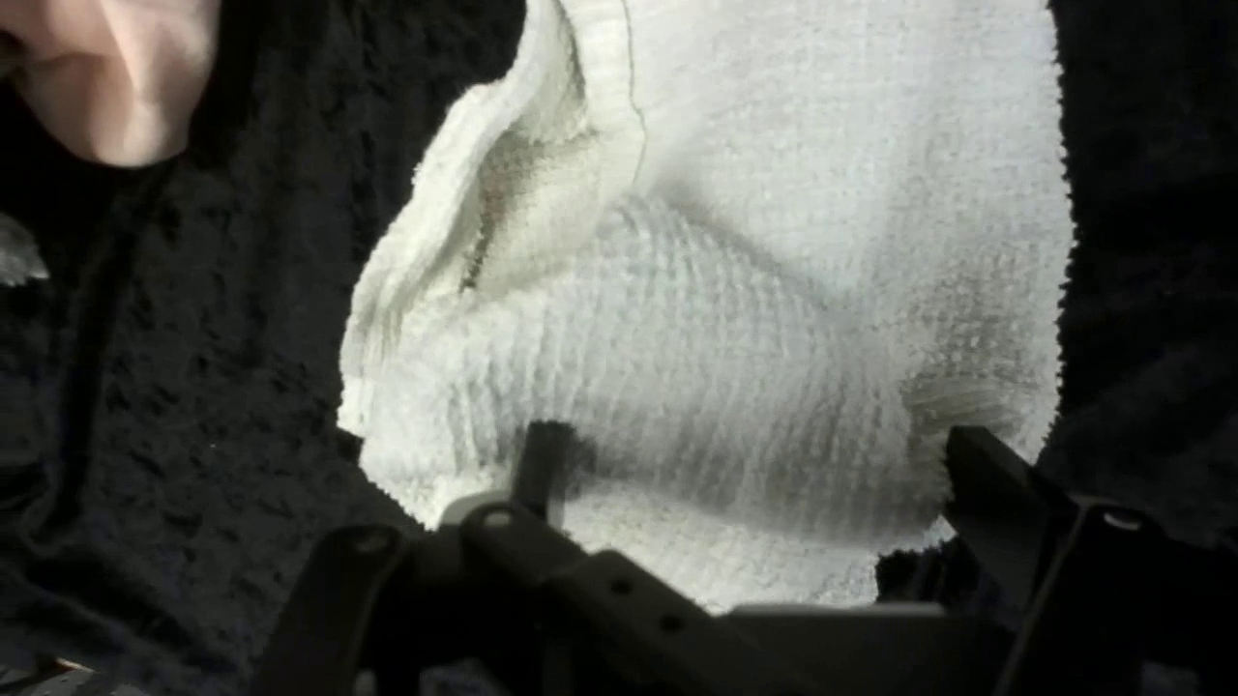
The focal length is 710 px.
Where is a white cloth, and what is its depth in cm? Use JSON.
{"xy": [723, 247], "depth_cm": 15.0}
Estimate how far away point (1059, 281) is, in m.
0.159
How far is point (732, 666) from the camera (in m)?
0.075
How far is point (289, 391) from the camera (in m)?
0.245
